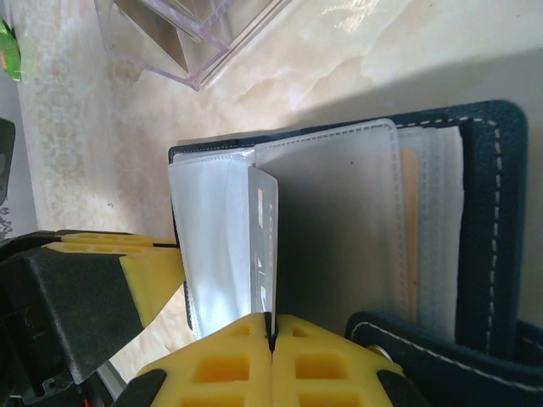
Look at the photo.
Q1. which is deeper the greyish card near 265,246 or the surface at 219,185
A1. That would be the surface at 219,185.

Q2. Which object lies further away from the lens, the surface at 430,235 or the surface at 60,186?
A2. I'd go with the surface at 60,186.

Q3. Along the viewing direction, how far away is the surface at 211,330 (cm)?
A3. I'd estimate 15.9 centimeters.

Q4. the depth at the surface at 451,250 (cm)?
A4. 7.7 centimeters from the camera.

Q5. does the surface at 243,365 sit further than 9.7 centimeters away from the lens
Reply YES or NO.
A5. NO.

